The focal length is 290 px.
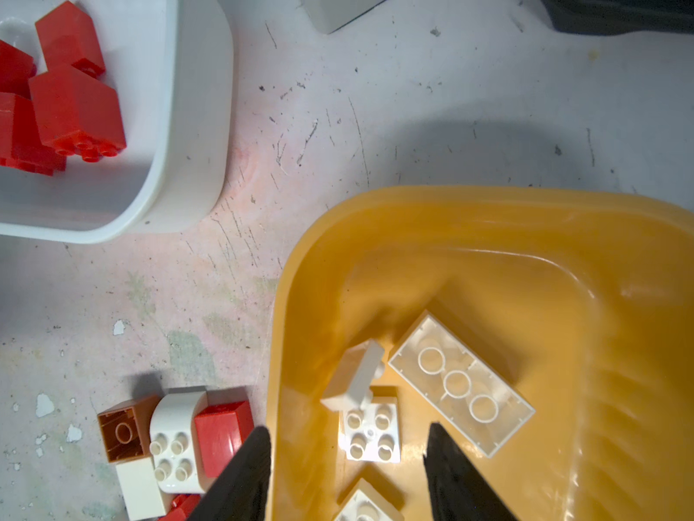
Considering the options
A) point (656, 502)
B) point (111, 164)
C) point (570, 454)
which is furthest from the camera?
point (111, 164)

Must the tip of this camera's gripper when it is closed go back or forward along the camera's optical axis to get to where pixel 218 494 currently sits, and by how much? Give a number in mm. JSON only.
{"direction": "back", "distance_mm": 28}

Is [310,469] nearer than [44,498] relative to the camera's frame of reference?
Yes

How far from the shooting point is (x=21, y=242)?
23.4cm

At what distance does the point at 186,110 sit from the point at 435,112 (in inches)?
5.14

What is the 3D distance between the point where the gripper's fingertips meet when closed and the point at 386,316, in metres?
0.087

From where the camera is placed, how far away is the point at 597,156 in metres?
0.155

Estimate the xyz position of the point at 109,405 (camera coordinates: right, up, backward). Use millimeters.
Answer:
(-183, -104, -218)

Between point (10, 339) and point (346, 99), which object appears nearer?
point (346, 99)

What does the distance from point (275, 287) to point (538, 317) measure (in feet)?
0.502

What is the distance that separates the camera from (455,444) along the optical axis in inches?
3.27

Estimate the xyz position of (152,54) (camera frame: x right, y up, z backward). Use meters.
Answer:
(-0.134, 0.132, -0.204)

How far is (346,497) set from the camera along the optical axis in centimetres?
17.8

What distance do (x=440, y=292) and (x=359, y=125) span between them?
10.4 cm

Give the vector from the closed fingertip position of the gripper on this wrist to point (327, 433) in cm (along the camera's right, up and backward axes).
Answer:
(-1.0, -4.6, -8.5)

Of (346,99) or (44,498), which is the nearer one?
(346,99)

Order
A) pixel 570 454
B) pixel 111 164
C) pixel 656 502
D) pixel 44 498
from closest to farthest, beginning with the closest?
pixel 656 502 < pixel 570 454 < pixel 111 164 < pixel 44 498

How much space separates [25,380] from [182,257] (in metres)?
0.181

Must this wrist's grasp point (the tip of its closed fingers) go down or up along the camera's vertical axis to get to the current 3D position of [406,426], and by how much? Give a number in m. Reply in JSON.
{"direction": "down", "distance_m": 0.038}

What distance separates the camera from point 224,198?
19.7 cm

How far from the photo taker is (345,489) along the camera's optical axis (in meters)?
0.179

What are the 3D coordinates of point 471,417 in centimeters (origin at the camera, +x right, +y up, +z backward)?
(6.1, -7.3, -14.3)

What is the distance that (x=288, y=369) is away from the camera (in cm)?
12.6

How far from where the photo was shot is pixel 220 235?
198 millimetres

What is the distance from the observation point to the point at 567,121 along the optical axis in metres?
0.157

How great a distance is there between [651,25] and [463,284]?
0.449ft

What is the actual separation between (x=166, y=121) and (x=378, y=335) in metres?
0.147
